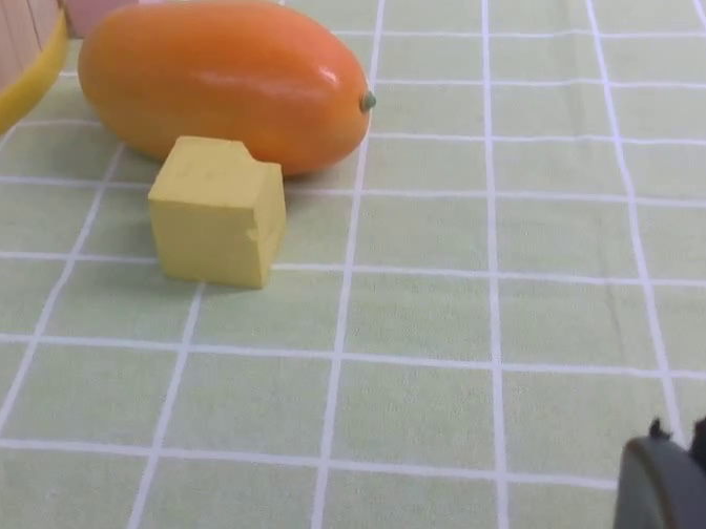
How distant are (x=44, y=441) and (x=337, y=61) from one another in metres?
0.157

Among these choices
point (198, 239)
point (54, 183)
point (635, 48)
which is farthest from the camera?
point (635, 48)

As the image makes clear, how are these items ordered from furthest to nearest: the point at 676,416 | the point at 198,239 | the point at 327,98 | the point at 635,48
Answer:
the point at 635,48
the point at 327,98
the point at 198,239
the point at 676,416

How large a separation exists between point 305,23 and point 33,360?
0.145 metres

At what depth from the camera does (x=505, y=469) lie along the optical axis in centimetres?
25.6

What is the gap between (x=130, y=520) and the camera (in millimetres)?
249

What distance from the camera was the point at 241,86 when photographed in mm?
322

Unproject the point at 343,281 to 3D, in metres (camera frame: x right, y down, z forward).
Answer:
(-0.003, 0.006, 0.308)

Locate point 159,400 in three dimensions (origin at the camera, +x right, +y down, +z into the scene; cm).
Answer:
(-5.7, 4.0, 27.7)

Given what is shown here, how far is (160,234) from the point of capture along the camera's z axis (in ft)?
0.992

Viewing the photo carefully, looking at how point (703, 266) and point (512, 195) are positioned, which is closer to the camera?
point (703, 266)

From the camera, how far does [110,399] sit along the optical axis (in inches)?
10.95

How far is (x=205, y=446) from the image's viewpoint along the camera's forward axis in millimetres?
265

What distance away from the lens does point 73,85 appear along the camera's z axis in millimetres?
399

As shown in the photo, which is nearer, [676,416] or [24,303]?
[676,416]

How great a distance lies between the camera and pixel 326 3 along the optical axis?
0.441 meters

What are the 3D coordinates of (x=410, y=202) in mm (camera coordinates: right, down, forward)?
(20, -22, 334)

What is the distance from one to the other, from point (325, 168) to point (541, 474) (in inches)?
5.79

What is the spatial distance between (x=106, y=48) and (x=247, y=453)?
0.165m

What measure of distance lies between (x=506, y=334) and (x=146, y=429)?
11.0 centimetres

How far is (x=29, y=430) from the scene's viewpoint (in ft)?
0.890

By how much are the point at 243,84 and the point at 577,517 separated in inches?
6.89

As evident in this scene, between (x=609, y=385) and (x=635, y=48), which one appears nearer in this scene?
(x=609, y=385)
